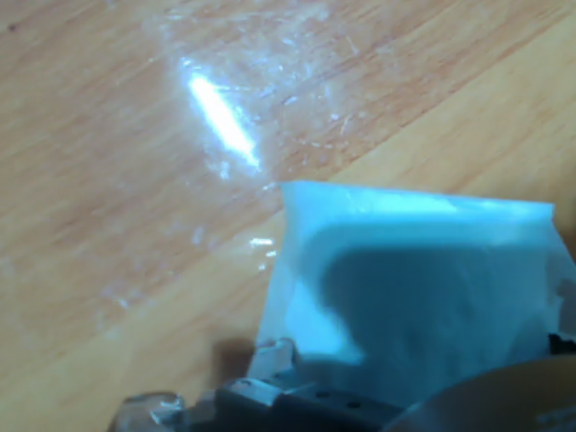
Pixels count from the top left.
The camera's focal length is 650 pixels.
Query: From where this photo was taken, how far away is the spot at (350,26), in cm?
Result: 26.5 cm
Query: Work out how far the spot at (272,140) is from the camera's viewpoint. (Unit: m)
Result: 0.267 m
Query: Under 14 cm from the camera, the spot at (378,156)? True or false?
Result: False
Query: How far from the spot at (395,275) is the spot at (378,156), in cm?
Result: 5.0 cm
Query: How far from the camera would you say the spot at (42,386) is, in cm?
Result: 27.3 cm
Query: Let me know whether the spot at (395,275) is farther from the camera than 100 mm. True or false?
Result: True
